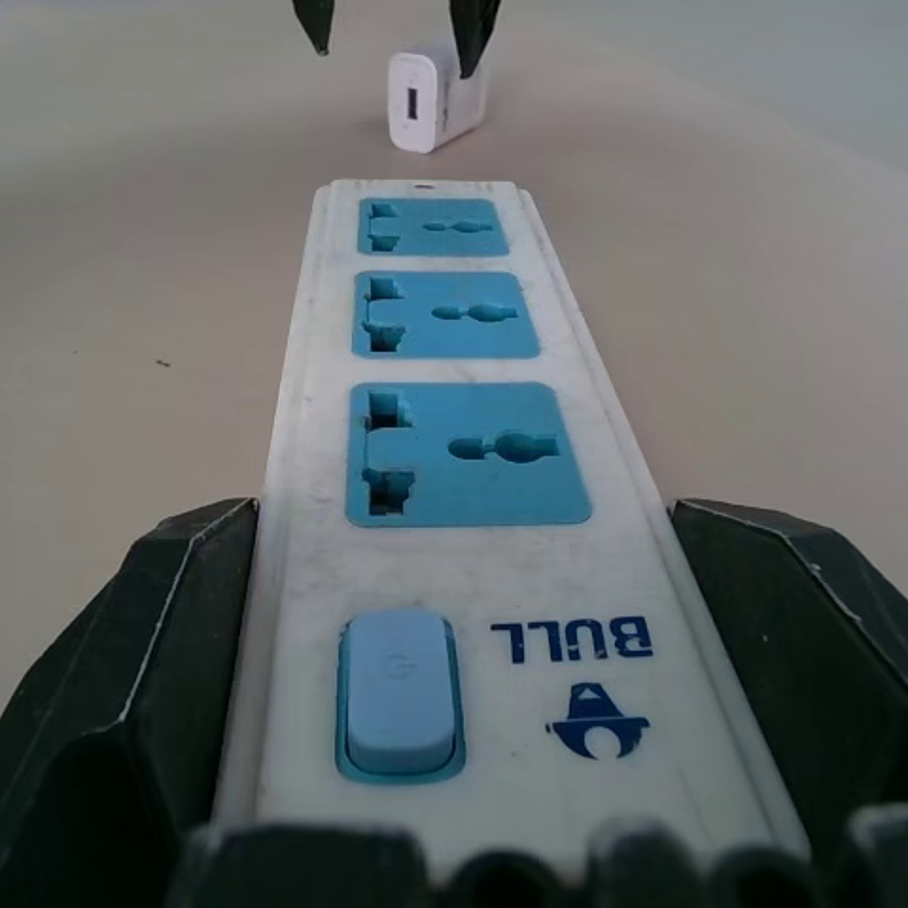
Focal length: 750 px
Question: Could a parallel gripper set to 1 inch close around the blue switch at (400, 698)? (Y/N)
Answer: Y.

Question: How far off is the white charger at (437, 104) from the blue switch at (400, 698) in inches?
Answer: 9.4 inches.

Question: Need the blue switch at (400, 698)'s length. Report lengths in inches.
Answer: 0.7 inches.

